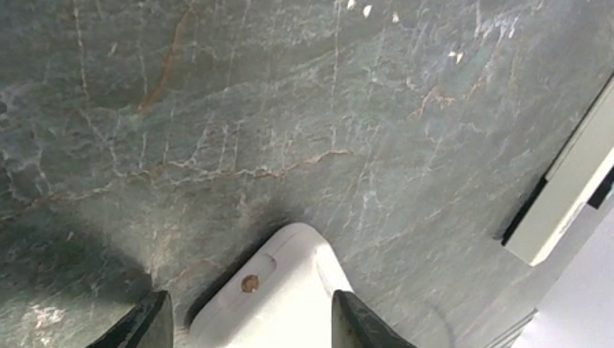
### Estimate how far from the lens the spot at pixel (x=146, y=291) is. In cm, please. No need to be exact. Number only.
14

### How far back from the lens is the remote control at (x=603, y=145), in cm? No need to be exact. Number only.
35

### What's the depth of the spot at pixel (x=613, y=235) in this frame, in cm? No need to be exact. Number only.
78

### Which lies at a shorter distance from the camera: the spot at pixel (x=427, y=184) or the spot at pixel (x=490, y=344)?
spot at pixel (x=427, y=184)

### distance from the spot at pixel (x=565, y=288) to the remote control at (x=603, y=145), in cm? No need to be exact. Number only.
53

